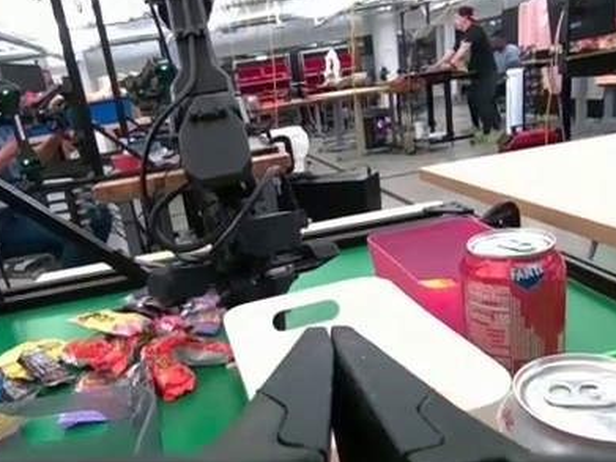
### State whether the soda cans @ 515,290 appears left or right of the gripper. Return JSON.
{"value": "right"}

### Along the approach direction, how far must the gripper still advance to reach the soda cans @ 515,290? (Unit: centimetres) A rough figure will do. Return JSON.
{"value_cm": 20}

